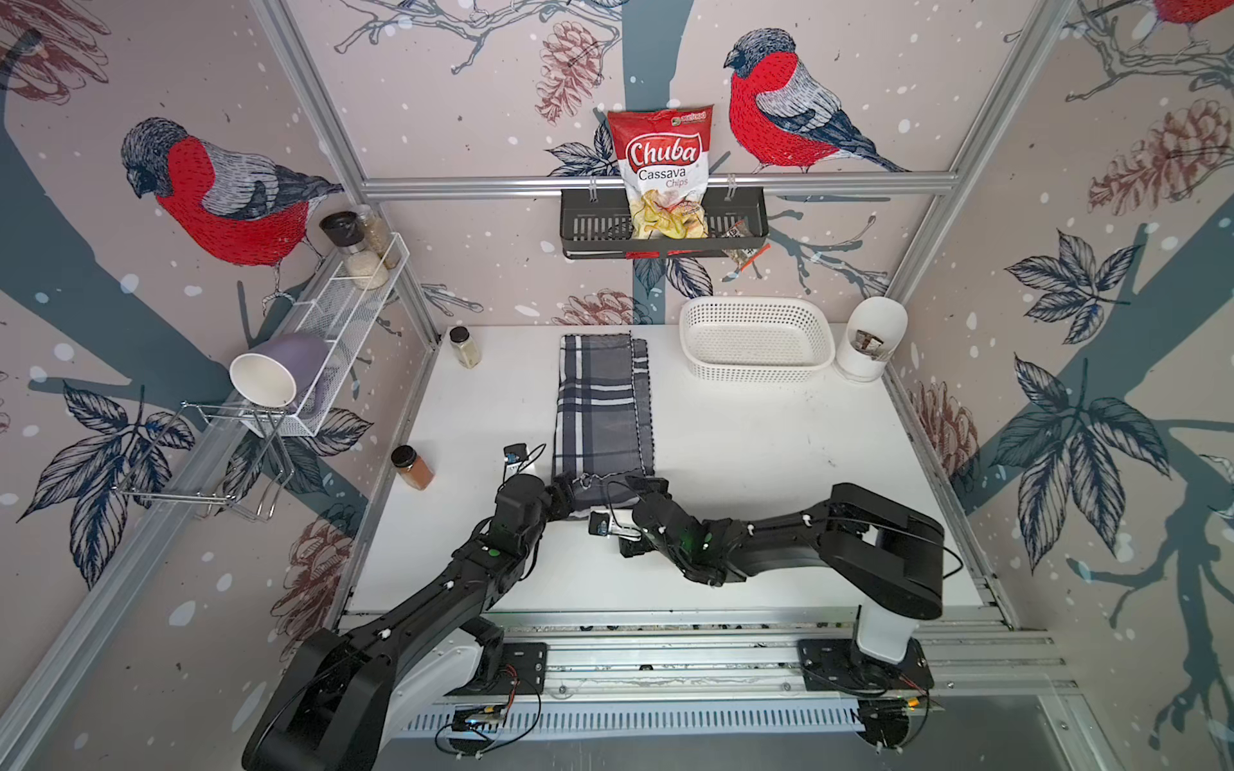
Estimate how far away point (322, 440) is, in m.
0.87
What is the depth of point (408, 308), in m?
1.17
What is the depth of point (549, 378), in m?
1.16
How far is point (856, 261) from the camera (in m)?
1.15
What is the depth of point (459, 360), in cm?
115.9
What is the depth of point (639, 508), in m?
0.70
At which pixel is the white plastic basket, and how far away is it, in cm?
(722, 339), 121.0 cm
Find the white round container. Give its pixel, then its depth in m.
(873, 329), 1.068 m
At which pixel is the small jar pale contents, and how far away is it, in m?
(467, 354), 1.130 m
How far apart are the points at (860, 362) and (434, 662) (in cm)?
98.2
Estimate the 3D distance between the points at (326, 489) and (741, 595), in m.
0.79
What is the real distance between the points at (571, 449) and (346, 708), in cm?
62.2
